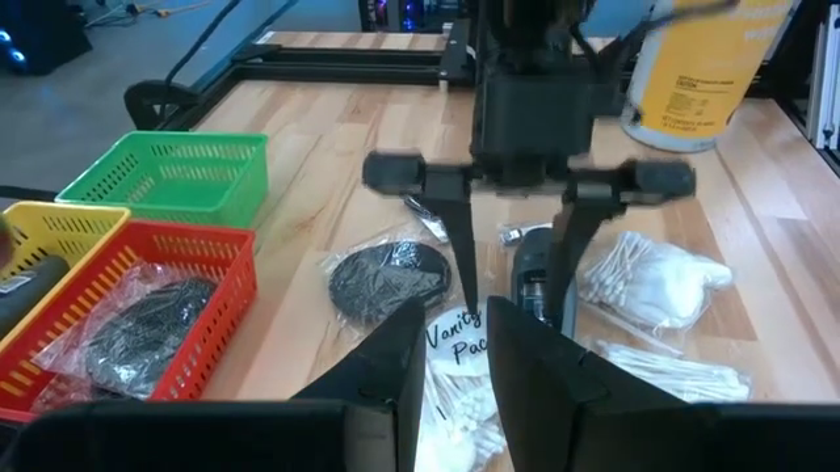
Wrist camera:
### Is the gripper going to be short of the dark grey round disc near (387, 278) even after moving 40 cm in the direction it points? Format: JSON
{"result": false}

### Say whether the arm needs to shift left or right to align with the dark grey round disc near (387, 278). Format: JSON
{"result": "left"}

